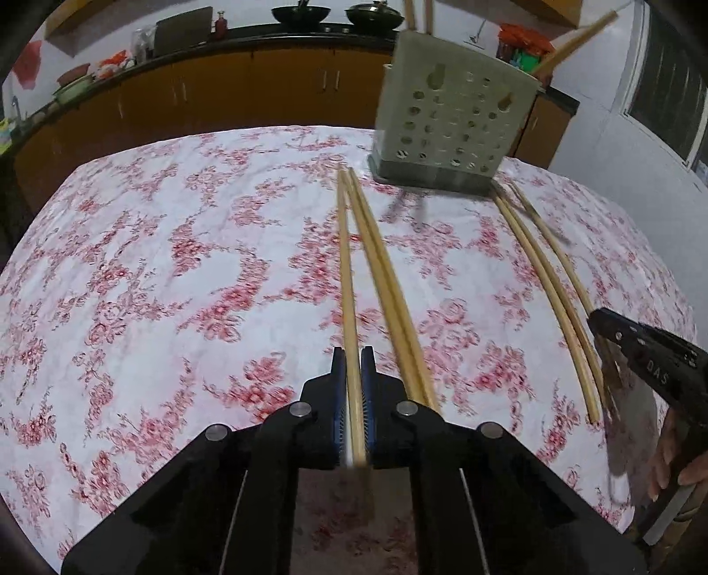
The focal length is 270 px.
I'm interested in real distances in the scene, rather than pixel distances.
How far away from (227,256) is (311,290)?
0.062m

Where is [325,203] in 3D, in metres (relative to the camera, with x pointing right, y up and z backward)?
(-0.022, 0.066, -0.208)

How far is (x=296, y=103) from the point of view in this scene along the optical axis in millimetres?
1095

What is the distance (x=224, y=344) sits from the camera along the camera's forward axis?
12.8cm

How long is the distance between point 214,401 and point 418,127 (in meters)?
0.239

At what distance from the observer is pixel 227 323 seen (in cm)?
13.5

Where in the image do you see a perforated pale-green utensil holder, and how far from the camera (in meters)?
(447,119), 0.189 meters

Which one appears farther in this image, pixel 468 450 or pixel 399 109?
pixel 399 109

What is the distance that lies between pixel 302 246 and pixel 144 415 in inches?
5.56

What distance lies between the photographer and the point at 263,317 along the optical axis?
0.141 m

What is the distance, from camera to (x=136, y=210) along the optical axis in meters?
0.183

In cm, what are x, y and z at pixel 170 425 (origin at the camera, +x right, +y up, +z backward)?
(-8.7, -6.6, -9.6)

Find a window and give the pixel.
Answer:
(664,105)

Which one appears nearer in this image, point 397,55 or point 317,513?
point 317,513

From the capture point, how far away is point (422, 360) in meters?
0.135

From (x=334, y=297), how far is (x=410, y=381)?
0.063 m

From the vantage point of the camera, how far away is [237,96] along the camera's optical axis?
99.7 cm

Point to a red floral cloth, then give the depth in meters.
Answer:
(176,265), 0.153 meters

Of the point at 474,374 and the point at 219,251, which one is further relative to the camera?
the point at 219,251

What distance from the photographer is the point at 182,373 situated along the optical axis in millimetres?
114
